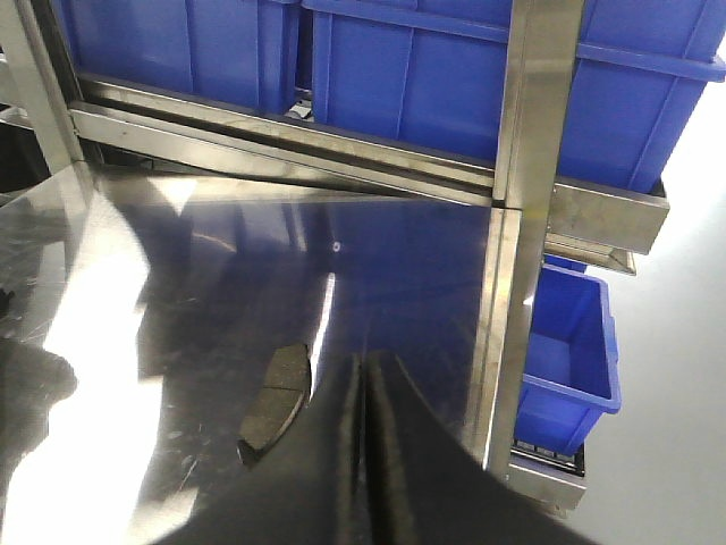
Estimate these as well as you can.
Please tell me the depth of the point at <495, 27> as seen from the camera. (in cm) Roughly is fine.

Roughly 62 centimetres from the viewpoint.

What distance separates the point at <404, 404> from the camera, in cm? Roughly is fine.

It's 9 centimetres away.

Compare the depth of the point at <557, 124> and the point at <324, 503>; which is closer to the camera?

The point at <324, 503> is closer.

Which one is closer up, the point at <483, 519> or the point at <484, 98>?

The point at <483, 519> sits closer.

